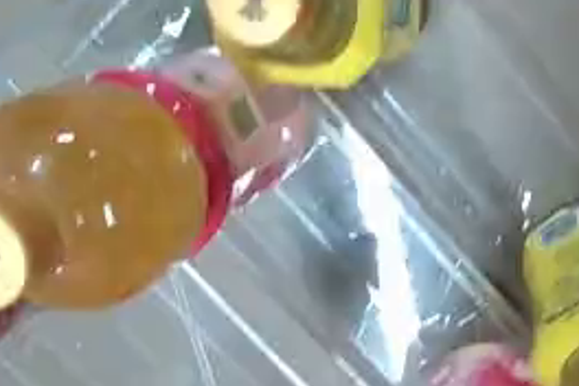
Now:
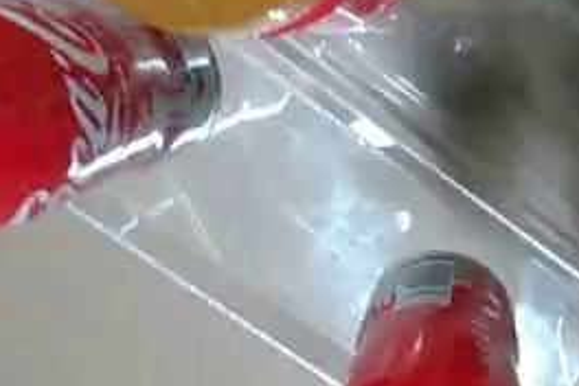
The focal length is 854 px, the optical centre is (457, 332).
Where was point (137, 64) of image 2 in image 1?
hidden
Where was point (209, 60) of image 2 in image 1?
hidden
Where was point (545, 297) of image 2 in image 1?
out of view
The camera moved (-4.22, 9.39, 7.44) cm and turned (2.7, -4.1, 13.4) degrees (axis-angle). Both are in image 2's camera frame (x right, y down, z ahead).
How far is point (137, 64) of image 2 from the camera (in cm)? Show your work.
In image 1: hidden, so can't triangulate
Depth by eye ≈ 21.3 cm
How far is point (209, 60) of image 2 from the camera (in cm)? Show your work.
In image 1: hidden, so can't triangulate
Depth by eye ≈ 27.4 cm
